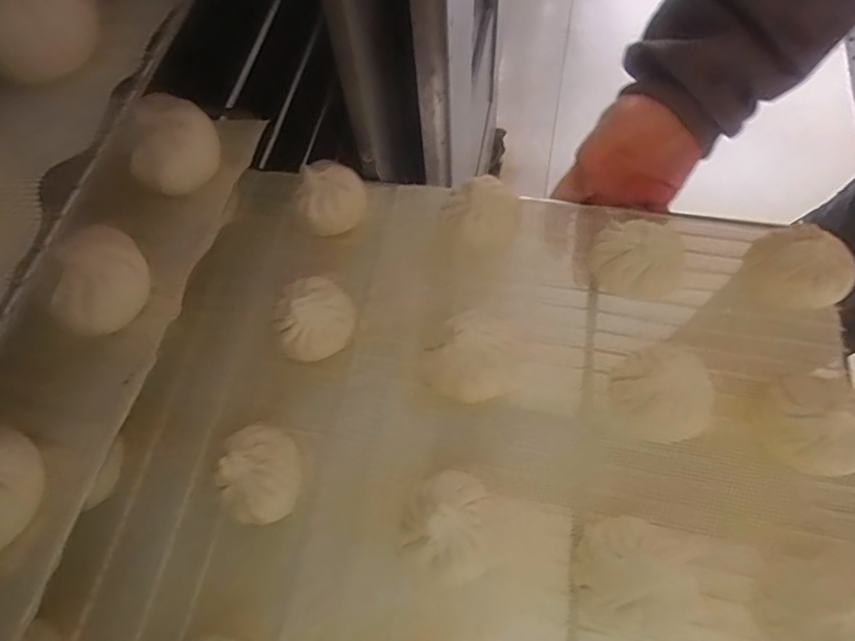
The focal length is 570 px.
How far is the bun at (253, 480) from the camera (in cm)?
31.9
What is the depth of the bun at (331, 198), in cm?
40.4
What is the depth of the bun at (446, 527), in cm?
29.8
